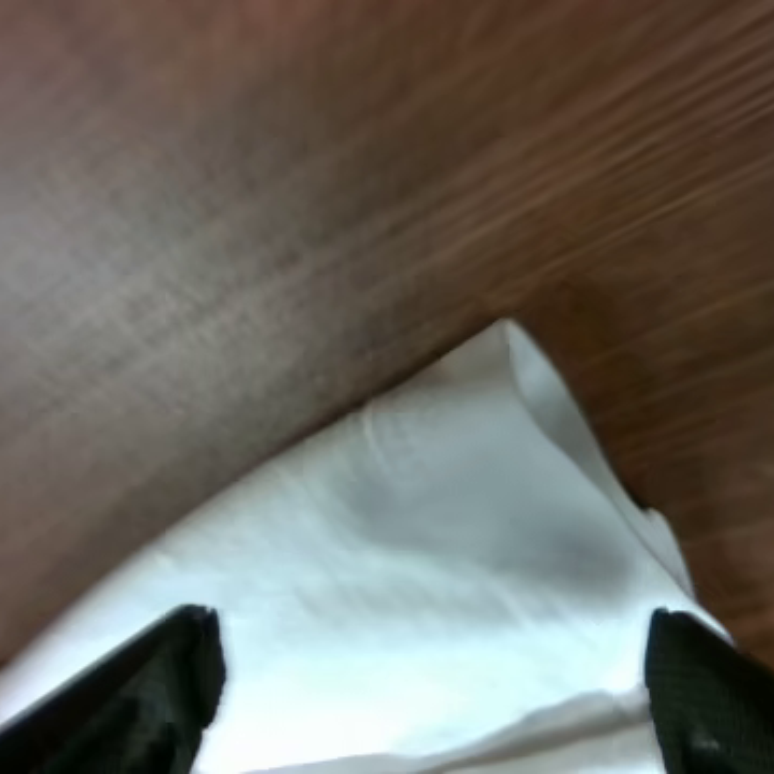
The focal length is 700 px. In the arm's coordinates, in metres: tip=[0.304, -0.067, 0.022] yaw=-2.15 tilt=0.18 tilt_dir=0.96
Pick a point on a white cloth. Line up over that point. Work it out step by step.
White cloth: pixel (433, 568)
Where the gripper would land: (459, 540)
Offset right in the image ≈ -0.004 m
Offset up in the image ≈ -0.006 m
Image right, in the arm's axes = (cos(yaw), sin(yaw)) = (cos(-2.15), sin(-2.15)) = (-0.547, -0.837)
Image up, in the arm's axes = (-sin(yaw), cos(yaw)) = (0.837, -0.547)
Move = offset right · image right + offset up · image up = -0.004 · (-0.547, -0.837) + (-0.006) · (0.837, -0.547) = (-0.003, 0.007) m
Target = tip + move = (0.304, -0.067) + (-0.003, 0.007) = (0.301, -0.060) m
Distance to move = √((-0.003)² + 0.007²) = 0.008 m
Lined up to begin with (within 0.02 m)? 0.008 < 0.02, so yes
